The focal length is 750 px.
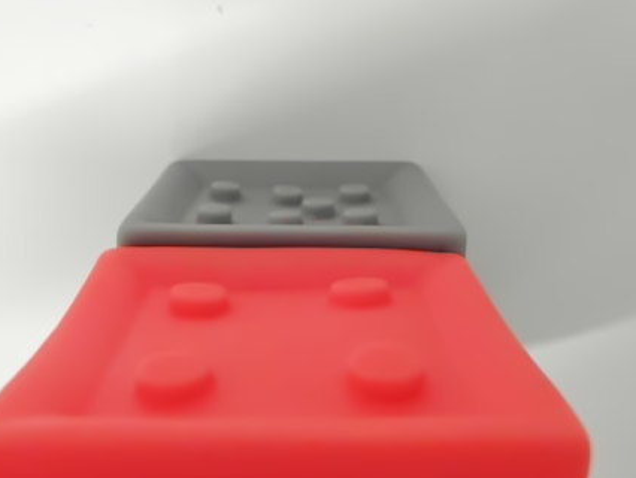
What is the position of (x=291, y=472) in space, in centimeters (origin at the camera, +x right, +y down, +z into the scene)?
(-0.2, 2.2, 7.0)

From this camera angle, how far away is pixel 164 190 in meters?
0.14

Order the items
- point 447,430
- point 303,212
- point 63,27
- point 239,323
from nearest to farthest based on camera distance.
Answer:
1. point 447,430
2. point 239,323
3. point 303,212
4. point 63,27

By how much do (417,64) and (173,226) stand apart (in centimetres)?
7.0

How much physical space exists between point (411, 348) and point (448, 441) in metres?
0.02

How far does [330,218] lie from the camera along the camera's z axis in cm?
13.1

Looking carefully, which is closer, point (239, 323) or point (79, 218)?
point (239, 323)

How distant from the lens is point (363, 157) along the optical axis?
16.4cm

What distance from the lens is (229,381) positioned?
7.8 cm

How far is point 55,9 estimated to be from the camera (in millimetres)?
155

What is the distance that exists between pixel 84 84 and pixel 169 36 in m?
0.02

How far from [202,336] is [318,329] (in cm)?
1.4

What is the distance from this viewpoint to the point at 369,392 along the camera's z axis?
7.6 cm

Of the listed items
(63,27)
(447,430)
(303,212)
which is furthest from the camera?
(63,27)

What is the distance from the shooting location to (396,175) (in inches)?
6.15

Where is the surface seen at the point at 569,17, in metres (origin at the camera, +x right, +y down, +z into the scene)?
(0.051, -0.045, 0.157)

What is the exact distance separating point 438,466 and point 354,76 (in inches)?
4.12

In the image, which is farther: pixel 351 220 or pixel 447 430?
pixel 351 220

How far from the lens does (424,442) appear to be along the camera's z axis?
7.0cm

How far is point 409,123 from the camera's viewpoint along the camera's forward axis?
0.16 m

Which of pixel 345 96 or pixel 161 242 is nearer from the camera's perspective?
pixel 161 242

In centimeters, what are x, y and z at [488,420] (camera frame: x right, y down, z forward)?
(1.6, 1.7, 7.2)

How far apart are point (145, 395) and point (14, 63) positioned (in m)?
0.11
